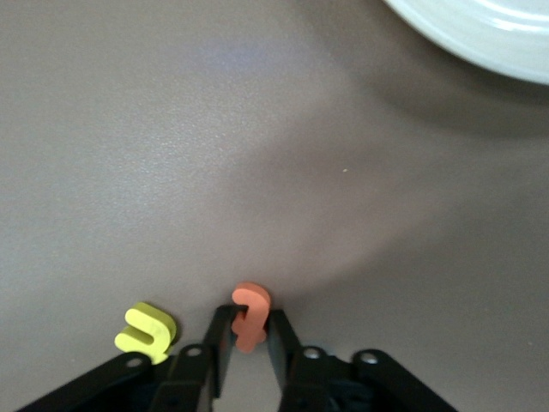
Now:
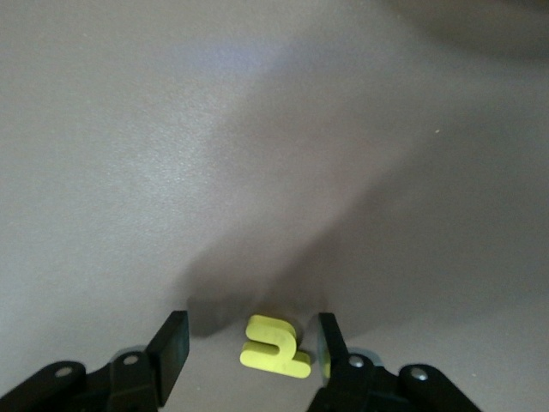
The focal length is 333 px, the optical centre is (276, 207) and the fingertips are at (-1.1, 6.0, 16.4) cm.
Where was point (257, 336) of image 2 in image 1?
[136, 322]
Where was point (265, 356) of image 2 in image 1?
[140, 343]
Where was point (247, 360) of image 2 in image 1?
[122, 344]
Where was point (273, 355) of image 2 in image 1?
[148, 344]
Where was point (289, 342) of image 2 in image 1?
[164, 335]
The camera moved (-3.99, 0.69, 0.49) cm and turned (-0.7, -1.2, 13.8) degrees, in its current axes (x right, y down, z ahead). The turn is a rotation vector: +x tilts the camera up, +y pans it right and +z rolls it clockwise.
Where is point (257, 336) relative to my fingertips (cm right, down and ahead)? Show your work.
Same point in image 1: (136, 322)
Lens distortion: small
Corrected for the turn = (136, 322) rotated by (0.7, 1.2, -13.8) degrees = (175, 345)
Shift in x = 175 - 257 = -82 px
Pixels from centre = 175 - 276 = -101 px
Depth = (focal length * move right - pixels from centre * move ahead) / shift = (333 * (-3.99) - (-101) * 0.49) / (-82) = (-1328.67 - (-49.49)) / (-82) = -1279.18 / (-82) = 15.6 cm
Right of the camera = (x - centre x) * depth / focal length = (257 - 276) * 15.6 / 333 = -0.9 cm
Down from the camera = (y - centre y) * depth / focal length = (336 - 207) * 15.6 / 333 = 6.0 cm
Offset = (right, down, depth) - fingertips = (-0.9, 6.0, 15.6) - (-1.1, 6.0, 16.4) = (0.2, 0.0, -0.8) cm
Is that point where the fingertips would close? yes
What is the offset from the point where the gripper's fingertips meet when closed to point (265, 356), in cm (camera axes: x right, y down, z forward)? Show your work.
Same point in image 1: (140, 343)
Lens distortion: small
Corrected for the turn = (140, 343) rotated by (0.7, 1.2, -13.8) degrees = (184, 365)
Shift in x = 184 - 265 = -81 px
Pixels from centre = 184 - 276 = -92 px
Depth = (focal length * move right - pixels from centre * move ahead) / shift = (333 * (-3.99) - (-92) * 0.49) / (-81) = (-1328.67 - (-45.08)) / (-81) = -1283.59 / (-81) = 15.8 cm
Right of the camera = (x - centre x) * depth / focal length = (265 - 276) * 15.8 / 333 = -0.5 cm
Down from the camera = (y - centre y) * depth / focal length = (356 - 207) * 15.8 / 333 = 7.1 cm
Offset = (right, down, depth) - fingertips = (-0.5, 7.1, 15.8) - (-1.1, 6.0, 16.4) = (0.6, 1.1, -0.6) cm
Is that point where the fingertips would close? maybe
